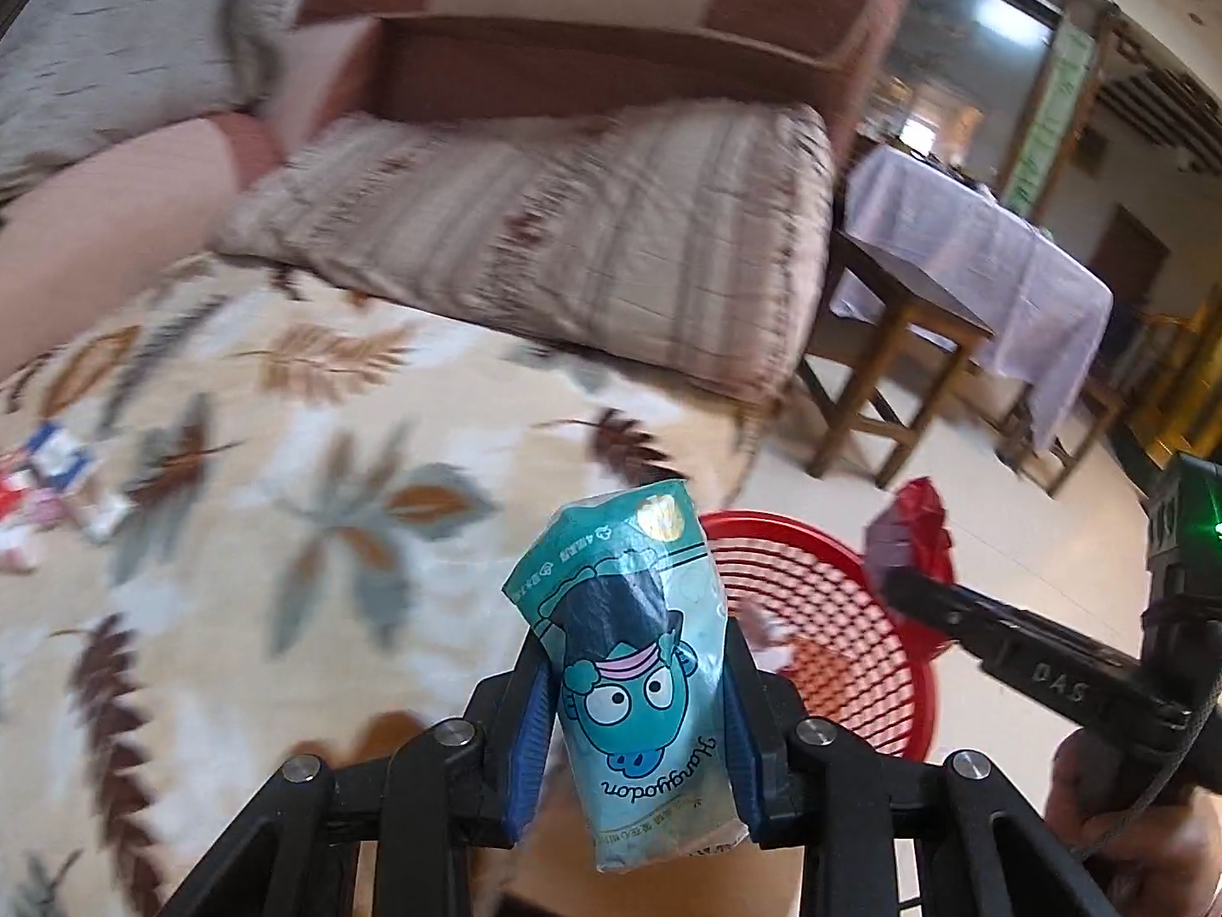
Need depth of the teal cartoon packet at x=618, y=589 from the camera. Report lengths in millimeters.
97 mm
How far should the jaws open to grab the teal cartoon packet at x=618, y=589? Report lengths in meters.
0.033 m
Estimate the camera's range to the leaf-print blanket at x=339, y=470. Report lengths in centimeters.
29.2 cm
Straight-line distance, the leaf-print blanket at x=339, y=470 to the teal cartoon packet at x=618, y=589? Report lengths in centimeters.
26.9 cm
